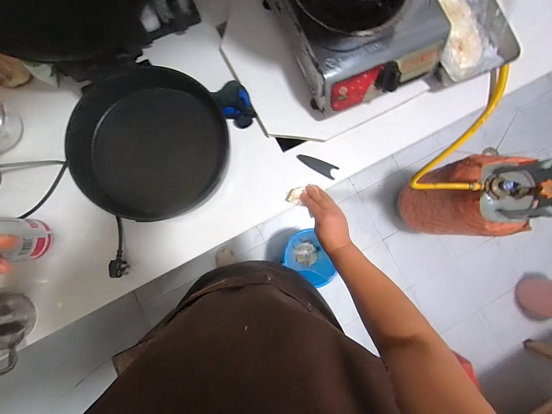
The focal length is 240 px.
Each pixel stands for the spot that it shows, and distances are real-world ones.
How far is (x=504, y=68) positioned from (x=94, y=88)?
91.4 cm

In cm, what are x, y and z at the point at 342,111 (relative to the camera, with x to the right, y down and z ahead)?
(14.8, -21.2, 53.8)

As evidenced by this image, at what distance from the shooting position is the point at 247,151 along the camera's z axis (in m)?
0.56

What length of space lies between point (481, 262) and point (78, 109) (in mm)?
1837

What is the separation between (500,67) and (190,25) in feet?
2.46

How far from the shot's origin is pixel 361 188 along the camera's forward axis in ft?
4.67

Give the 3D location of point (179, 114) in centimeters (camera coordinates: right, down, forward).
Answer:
(-20.3, -19.4, 50.9)

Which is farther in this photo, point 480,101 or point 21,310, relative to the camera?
point 480,101

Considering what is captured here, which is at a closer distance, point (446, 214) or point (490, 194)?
point (490, 194)

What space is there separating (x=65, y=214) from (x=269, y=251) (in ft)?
3.07

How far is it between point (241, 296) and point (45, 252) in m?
0.45

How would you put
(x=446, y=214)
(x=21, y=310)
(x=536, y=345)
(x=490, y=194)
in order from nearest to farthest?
(x=21, y=310)
(x=490, y=194)
(x=446, y=214)
(x=536, y=345)

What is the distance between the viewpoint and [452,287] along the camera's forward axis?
143.0cm

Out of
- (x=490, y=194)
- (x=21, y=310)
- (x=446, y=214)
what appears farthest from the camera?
(x=446, y=214)

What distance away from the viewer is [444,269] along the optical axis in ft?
4.74

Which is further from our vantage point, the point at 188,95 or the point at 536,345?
the point at 536,345

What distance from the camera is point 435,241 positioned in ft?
4.84

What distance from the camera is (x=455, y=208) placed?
3.177 ft

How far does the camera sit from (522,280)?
4.350ft

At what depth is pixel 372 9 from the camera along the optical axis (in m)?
0.45

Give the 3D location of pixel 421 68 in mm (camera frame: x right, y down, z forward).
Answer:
(318, -302, 528)

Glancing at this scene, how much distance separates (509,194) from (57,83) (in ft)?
4.39

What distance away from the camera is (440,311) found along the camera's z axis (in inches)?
59.02
